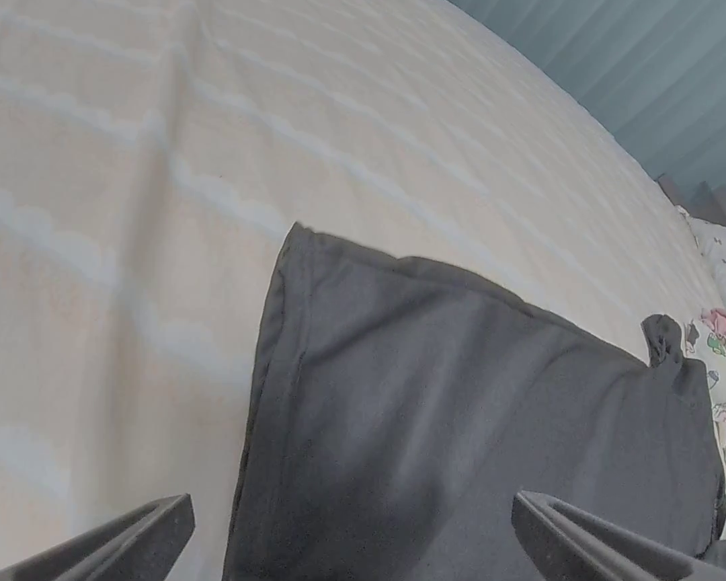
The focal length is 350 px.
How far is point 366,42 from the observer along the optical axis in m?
0.37

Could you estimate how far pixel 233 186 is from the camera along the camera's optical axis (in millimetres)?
177

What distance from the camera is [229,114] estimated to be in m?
0.20

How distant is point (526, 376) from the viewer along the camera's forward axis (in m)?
0.21

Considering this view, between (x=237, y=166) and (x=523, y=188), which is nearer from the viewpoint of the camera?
(x=237, y=166)

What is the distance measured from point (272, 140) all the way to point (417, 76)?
0.834 feet

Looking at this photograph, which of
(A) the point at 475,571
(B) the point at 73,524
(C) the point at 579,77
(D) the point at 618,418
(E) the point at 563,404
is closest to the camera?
(B) the point at 73,524

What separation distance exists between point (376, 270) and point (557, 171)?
1.318 feet

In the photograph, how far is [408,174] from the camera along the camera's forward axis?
0.837 feet

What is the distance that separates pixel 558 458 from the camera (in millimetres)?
194

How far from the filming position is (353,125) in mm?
256

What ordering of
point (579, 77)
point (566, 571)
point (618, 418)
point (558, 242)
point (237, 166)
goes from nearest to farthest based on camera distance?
point (566, 571) < point (237, 166) < point (618, 418) < point (558, 242) < point (579, 77)

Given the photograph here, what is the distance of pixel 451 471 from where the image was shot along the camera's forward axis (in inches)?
6.15

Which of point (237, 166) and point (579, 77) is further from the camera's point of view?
point (579, 77)

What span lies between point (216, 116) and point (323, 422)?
0.19m

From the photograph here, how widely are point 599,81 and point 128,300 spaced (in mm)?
1750

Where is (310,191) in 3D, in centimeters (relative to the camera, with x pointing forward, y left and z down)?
(20.1, 3.0, -5.8)

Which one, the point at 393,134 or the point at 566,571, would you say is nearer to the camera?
the point at 566,571

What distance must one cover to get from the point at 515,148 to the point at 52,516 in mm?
499

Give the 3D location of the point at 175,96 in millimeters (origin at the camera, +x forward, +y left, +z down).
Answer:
(185, 113, -122)

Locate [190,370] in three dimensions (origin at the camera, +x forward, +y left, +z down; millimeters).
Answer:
(125, 68, 30)

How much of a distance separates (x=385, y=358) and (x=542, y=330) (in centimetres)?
13.1

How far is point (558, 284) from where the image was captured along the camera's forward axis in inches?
11.39
